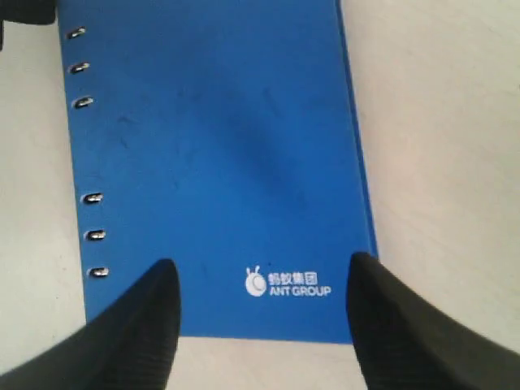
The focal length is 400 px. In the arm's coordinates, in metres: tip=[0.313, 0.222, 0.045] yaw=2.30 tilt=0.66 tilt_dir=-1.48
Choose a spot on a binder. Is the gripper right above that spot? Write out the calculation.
Binder: at (211, 162)
Where the gripper would land: (305, 265)
Gap right in the picture ≈ -0.045 m
Gap up in the picture ≈ 0.039 m
Picture right, in the arm's axes = (cos(yaw), sin(yaw)) = (cos(2.30), sin(2.30)) = (-0.666, 0.746)
Picture up, in the arm's axes = (-sin(yaw), cos(yaw)) = (-0.746, -0.666)
Move = gap right * picture right + gap up * picture up = -0.045 * (-0.666, 0.746) + 0.039 * (-0.746, -0.666) = (0.001, -0.060) m
New position = tip + move = (0.313, 0.222) + (0.001, -0.060) = (0.314, 0.162) m
Length of the move = sqrt(0.001^2 + (-0.060)^2) = 0.060 m
Lined up (within 0.02 m)? 0.060 >= 0.02, so no
